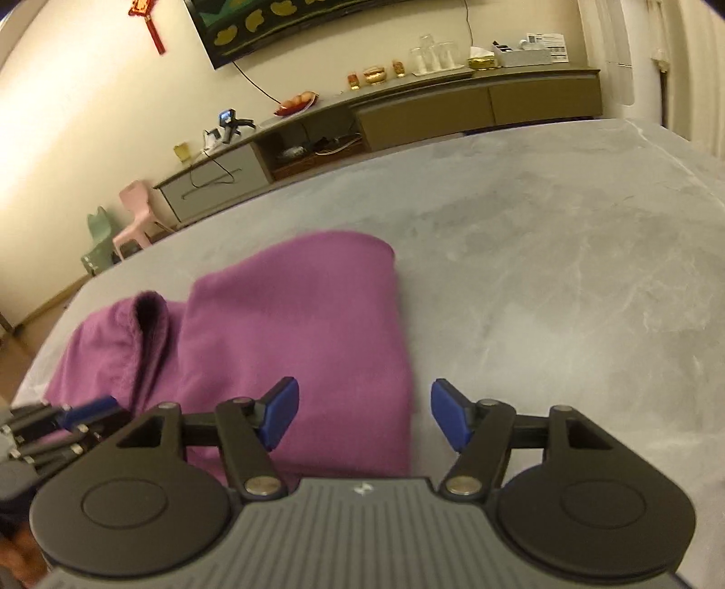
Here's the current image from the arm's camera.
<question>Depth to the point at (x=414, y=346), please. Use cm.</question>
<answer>19.9 centimetres</answer>
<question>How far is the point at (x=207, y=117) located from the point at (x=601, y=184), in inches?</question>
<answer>81.3 inches</answer>
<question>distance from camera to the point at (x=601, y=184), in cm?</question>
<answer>25.8 centimetres</answer>
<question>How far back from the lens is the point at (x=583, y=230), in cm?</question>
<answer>22.2 centimetres</answer>
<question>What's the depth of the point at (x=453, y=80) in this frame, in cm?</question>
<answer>117.1 centimetres</answer>
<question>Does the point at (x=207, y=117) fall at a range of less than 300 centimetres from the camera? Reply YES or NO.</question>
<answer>YES</answer>
